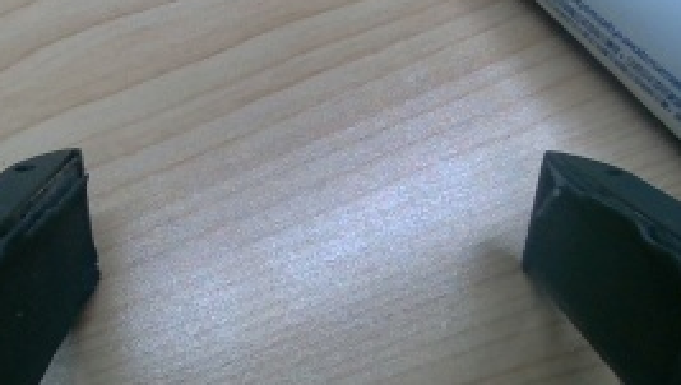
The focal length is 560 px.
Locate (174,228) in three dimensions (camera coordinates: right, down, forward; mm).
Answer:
(-32, 7, 104)

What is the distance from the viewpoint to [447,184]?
11.6 centimetres

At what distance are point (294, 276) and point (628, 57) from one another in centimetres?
8.1

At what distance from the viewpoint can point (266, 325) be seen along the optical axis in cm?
9.9

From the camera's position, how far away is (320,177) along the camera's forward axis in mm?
113

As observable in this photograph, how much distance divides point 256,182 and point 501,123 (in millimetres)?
54

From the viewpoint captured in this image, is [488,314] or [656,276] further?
[488,314]

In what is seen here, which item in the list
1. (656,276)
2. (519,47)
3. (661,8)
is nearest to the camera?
(656,276)

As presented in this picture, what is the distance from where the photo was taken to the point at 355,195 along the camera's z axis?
112mm

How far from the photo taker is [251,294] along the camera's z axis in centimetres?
10.1

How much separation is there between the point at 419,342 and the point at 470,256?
0.066 feet

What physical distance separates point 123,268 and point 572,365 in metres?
0.08

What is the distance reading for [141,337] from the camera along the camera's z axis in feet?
0.31

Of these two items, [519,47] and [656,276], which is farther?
[519,47]

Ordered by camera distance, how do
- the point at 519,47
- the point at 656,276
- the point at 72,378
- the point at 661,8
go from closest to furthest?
the point at 656,276 → the point at 72,378 → the point at 661,8 → the point at 519,47

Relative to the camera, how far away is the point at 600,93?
13.0 centimetres

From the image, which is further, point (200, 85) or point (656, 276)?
point (200, 85)

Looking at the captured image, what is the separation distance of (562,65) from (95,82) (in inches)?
4.12

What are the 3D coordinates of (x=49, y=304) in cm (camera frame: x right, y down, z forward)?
(-4.1, 1.6, 7.5)

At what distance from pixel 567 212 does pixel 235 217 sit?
0.06 m

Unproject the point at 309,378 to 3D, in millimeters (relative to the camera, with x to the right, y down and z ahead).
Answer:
(-6, 32, 97)

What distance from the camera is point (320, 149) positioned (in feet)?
0.38

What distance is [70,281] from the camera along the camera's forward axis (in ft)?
0.26
